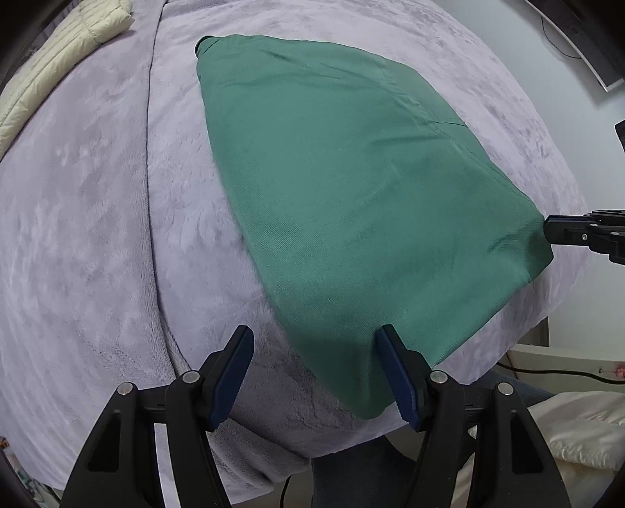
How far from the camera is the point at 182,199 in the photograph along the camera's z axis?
0.156 meters

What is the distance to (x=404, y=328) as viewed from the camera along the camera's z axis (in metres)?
0.129

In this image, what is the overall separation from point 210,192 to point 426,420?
0.588 ft

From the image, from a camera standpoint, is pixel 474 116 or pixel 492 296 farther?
pixel 474 116

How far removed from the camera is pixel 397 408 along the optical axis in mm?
175

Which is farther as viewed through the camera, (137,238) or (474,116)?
(474,116)

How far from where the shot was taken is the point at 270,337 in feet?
0.524

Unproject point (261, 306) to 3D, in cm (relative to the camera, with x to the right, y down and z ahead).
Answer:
(-3.6, 2.7, 16.0)

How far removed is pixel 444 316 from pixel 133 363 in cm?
20.8

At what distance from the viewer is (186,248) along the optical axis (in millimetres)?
155

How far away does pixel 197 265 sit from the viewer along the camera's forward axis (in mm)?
154

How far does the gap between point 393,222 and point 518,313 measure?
8.20 inches

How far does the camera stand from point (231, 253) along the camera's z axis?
15.7 cm

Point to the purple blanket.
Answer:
[98, 235]

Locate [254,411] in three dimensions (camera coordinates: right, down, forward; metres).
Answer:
(-0.046, 0.110, 0.155)

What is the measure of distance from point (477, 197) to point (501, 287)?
6.8cm

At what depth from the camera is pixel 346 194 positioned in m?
0.138

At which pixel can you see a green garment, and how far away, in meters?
(352,195), 0.138 meters
